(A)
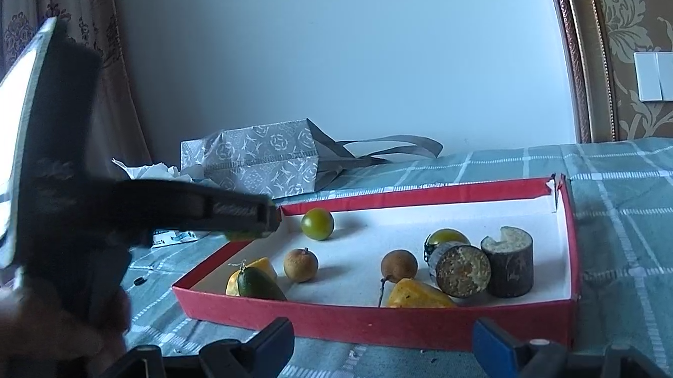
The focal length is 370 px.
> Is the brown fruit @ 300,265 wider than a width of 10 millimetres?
Yep.
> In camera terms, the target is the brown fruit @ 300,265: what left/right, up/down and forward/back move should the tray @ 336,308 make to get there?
42 millimetres left; 17 millimetres up; 95 millimetres forward.
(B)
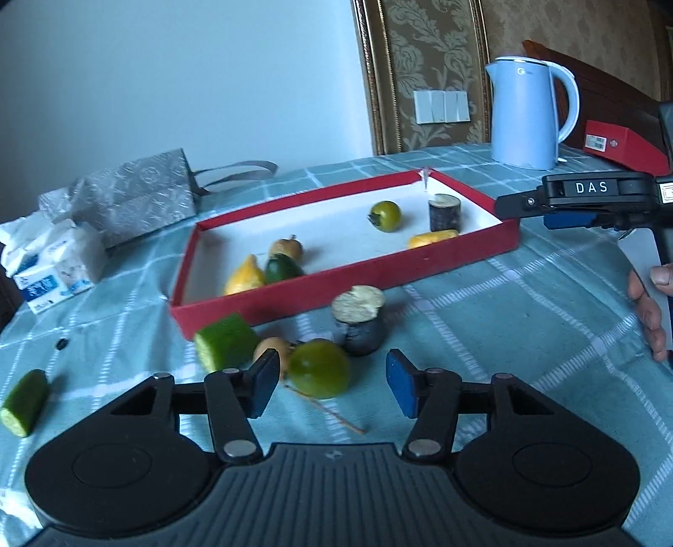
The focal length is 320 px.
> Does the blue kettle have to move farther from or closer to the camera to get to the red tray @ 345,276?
Closer.
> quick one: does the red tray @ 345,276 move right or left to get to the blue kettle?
Right.
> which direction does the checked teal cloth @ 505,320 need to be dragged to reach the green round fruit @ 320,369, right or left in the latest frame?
Left.
